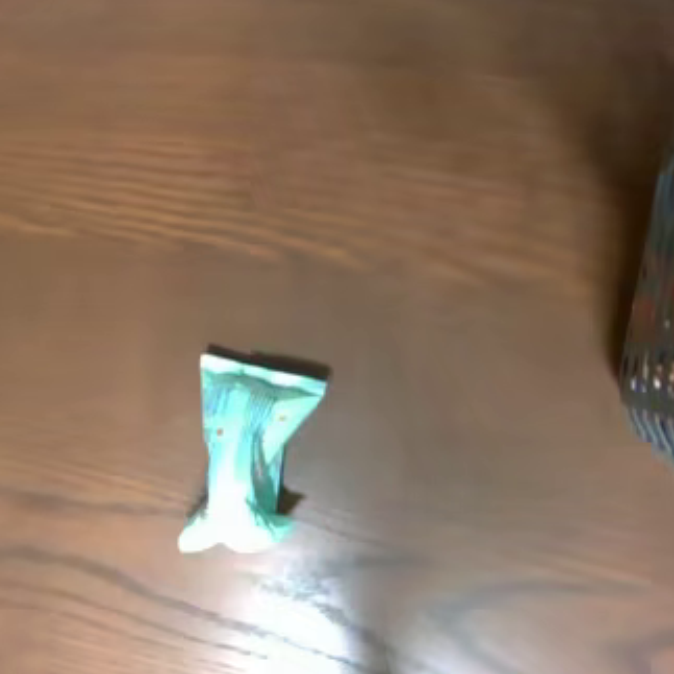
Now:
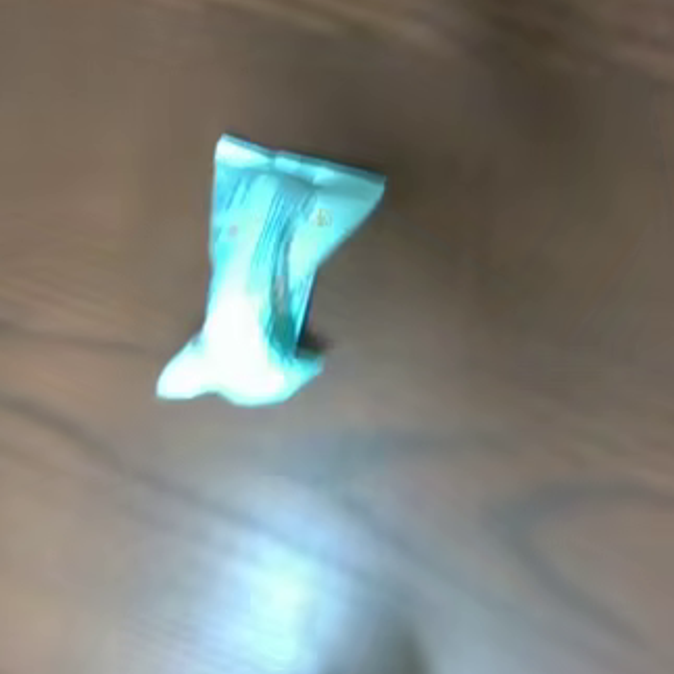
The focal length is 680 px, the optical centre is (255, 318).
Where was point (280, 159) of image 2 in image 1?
[249, 367]
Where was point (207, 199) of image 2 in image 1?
[197, 401]
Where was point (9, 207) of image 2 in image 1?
[48, 408]
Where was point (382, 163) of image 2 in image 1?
[324, 364]
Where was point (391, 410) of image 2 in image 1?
[350, 540]
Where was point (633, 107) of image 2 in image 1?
[498, 303]
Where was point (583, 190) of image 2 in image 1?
[469, 367]
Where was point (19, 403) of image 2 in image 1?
[74, 558]
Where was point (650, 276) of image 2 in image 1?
[523, 427]
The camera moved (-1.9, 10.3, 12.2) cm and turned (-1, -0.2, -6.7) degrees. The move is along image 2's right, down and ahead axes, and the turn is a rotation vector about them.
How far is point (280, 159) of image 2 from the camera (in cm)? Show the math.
Match in image 1: (249, 367)
Lens distortion: small
Corrected for the turn = (249, 367) rotated by (1, 0.2, 6.7) degrees = (246, 354)
Shift in y = 354 - 159 = 195 px
Pixels from centre = 354 - 318 = 36 px
Depth = (focal length × move down - pixels from centre × move ahead) / shift = (680 × 10.3 - 36 × 12.2) / 195 = (7004 - 439.2) / 195 = 6564.8 / 195 = 33.7 cm
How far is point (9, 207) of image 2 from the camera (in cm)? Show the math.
Match in image 1: (48, 408)
Lens distortion: small
Corrected for the turn = (48, 408) rotated by (1, 0.2, 6.7) degrees = (43, 371)
Shift in y = 371 - 207 = 164 px
Pixels from centre = 371 - 318 = 53 px
Depth = (focal length × move down - pixels from centre × move ahead) / shift = (680 × 10.3 - 53 × 12.2) / 164 = (7004 - 646.6) / 164 = 6357.4 / 164 = 38.8 cm
